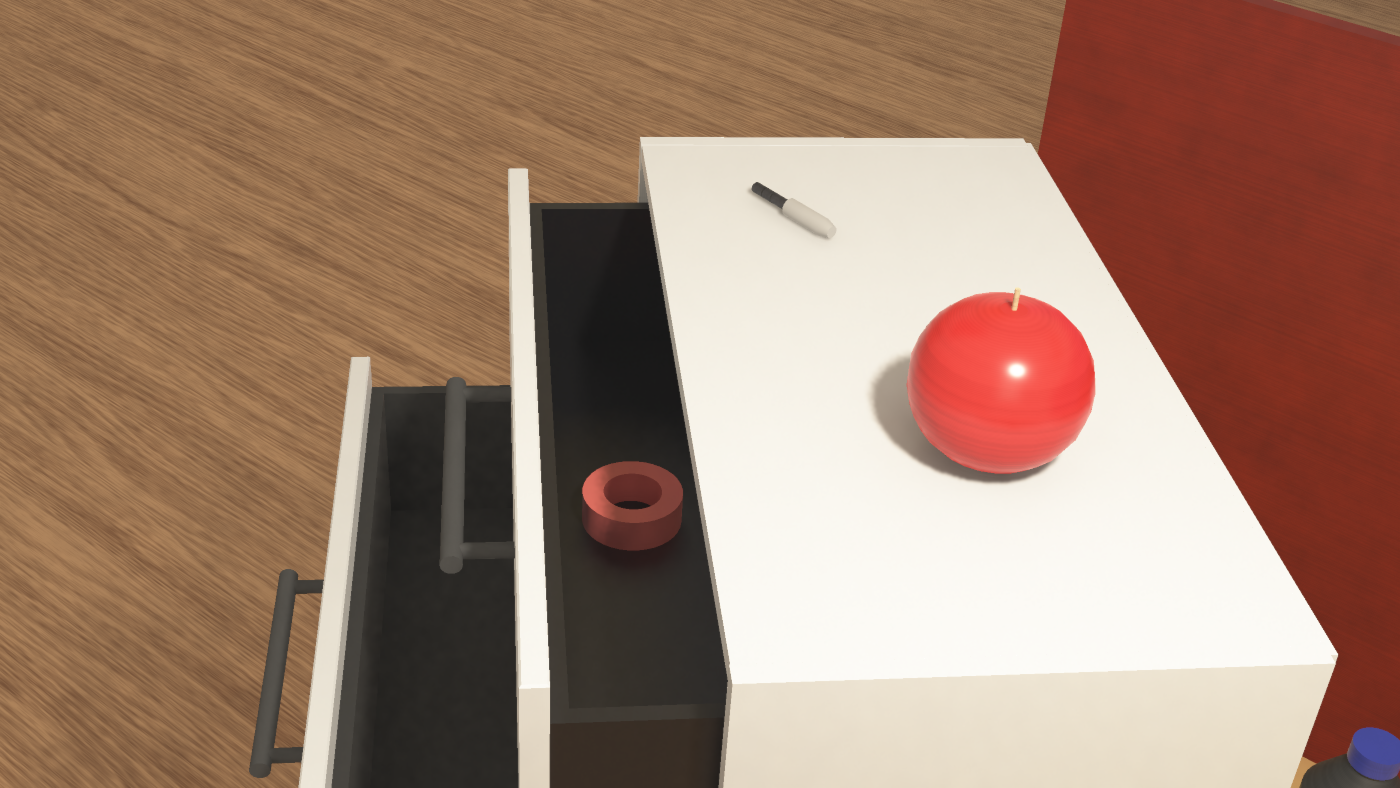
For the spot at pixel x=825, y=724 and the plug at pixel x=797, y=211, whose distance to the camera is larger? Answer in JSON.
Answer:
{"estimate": "plug at pixel x=797, y=211"}
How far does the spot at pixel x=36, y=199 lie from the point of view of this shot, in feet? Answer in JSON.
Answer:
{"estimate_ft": 10.9}
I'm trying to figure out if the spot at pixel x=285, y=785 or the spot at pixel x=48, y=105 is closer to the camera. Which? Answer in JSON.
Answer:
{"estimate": "spot at pixel x=285, y=785"}
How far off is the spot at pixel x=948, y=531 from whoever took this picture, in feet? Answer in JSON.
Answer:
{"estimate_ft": 2.4}
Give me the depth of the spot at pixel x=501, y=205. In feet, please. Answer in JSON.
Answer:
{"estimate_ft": 11.2}
